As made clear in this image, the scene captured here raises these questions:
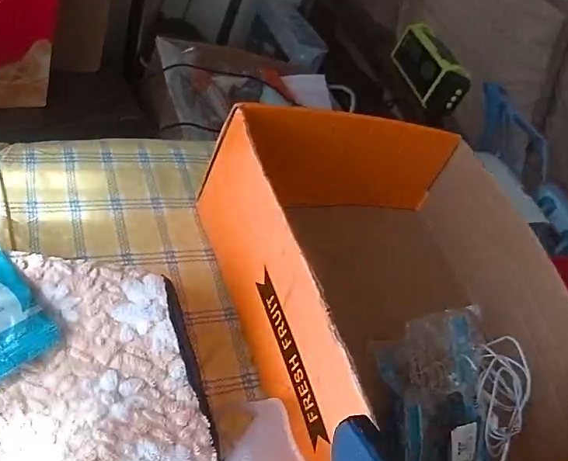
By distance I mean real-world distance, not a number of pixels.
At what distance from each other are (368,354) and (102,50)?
0.60 metres

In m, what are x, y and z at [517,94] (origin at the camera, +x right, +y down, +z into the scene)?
(0.592, -0.337, 1.054)

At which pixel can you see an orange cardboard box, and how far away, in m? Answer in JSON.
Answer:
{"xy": [275, 284], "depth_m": 0.254}

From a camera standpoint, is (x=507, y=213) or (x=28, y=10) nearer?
(x=507, y=213)

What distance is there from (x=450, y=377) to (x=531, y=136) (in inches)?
35.26

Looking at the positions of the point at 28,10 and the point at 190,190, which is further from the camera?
the point at 28,10

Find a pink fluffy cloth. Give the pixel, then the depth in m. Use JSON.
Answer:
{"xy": [73, 393], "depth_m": 0.203}

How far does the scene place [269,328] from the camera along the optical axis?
0.26m

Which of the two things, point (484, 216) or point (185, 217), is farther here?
point (484, 216)

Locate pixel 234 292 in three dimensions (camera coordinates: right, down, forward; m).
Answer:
(-0.031, 0.039, 0.302)

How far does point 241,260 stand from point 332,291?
8.9 cm

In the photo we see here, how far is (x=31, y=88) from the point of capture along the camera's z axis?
567 mm

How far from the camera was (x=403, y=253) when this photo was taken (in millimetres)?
415

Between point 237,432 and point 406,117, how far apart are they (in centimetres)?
59.1

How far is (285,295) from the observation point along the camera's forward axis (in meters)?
0.24

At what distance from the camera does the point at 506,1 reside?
3.145 feet

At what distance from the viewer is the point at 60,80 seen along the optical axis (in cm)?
64.9

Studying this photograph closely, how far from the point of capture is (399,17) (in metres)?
0.92

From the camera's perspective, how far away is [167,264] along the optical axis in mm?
305
